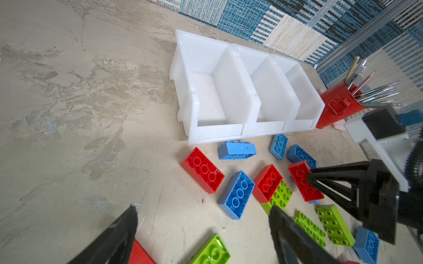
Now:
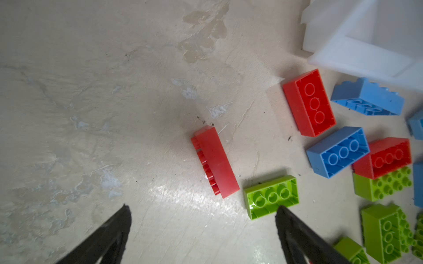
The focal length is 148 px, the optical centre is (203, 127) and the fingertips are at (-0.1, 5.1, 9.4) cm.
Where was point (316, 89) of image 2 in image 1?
[202, 159]
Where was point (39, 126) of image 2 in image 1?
out of view
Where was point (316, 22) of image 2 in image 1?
[185, 120]
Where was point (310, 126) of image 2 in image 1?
[208, 186]
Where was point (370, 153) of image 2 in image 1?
[256, 185]
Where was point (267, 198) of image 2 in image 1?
out of view
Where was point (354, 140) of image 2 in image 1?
[242, 180]
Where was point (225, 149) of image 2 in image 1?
[148, 242]
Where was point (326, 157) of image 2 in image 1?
[230, 203]
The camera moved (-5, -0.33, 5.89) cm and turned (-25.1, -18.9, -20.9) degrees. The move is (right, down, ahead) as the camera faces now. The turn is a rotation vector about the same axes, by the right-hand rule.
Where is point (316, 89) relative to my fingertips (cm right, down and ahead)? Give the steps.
Match in image 1: (202, 159)
Lens distortion: small
With the camera's turn undone = (202, 159) rotated by (25.1, 18.9, 20.9) degrees = (252, 101)
Shift in x = 252 - 316 = -64 px
Pixels from centre = 252 - 203 = 49 px
Depth = (focal length * move right - pixels from centre * move ahead) / shift = (148 * (-5) - 49 * 5.89) / (-64) = (-740 - 288.61) / (-64) = -1028.61 / (-64) = 16.1 cm
Right of the camera ~ 12.4 cm
Down from the camera ~ -3.8 cm
From the fingertips = (right, down, depth) - fingertips = (12.4, -3.8, 16.1) - (-0.1, 5.1, 9.4) = (12.5, -8.9, 6.7) cm
Between the fingers? no
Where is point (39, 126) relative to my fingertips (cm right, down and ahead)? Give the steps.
Match in image 1: out of view, so can't triangulate
Estimated depth ~ 14.2 cm
Right of the camera = (x - centre x) * depth / focal length = (39 - 203) * 14.2 / 148 = -15.7 cm
Down from the camera = (y - centre y) * depth / focal length = (126 - 127) * 14.2 / 148 = -0.1 cm
From the fingertips = (right, down, depth) - fingertips = (-15.7, -0.1, 14.2) - (-0.1, 5.1, 9.4) = (-15.6, -5.2, 4.8) cm
Between the fingers? no
